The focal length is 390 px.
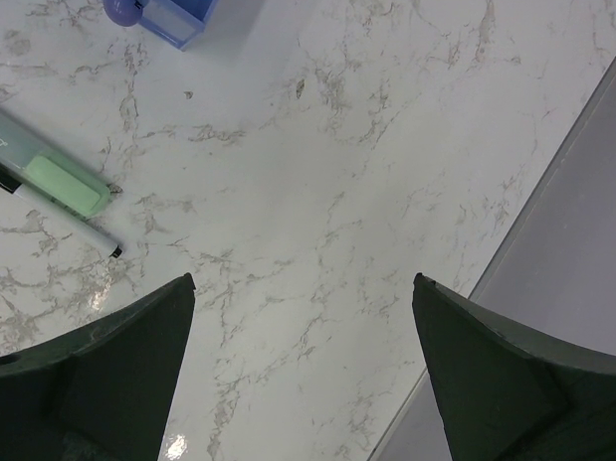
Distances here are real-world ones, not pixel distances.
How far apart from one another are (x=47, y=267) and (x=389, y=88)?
0.938 feet

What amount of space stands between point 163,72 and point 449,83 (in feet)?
0.773

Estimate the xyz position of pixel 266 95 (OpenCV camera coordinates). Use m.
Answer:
(-0.030, -0.098, 0.282)

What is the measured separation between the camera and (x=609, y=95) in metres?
0.465

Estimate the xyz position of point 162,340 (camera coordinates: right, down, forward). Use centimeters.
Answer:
(-4.4, 3.3, 11.7)

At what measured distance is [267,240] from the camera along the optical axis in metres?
0.313

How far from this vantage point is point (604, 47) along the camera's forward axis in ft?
1.314

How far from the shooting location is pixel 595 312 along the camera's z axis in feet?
1.275

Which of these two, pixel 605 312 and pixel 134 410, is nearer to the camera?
pixel 134 410

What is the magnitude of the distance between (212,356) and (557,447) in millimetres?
291

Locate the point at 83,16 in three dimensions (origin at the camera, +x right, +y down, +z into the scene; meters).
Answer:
(-0.134, -0.127, 0.229)

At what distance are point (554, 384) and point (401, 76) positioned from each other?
299mm

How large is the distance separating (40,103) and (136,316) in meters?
0.200

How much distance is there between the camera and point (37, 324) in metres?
0.264

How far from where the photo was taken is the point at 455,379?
0.108 metres

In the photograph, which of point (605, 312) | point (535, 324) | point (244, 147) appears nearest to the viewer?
point (244, 147)

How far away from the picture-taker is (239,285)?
1.030ft

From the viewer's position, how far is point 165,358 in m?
0.120

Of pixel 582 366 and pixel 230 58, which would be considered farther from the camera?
pixel 230 58

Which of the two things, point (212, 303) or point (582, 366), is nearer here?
point (582, 366)

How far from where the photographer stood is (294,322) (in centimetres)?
34.4

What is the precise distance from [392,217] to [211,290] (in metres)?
0.171

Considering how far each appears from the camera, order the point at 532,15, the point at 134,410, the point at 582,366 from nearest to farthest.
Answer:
1. the point at 582,366
2. the point at 134,410
3. the point at 532,15
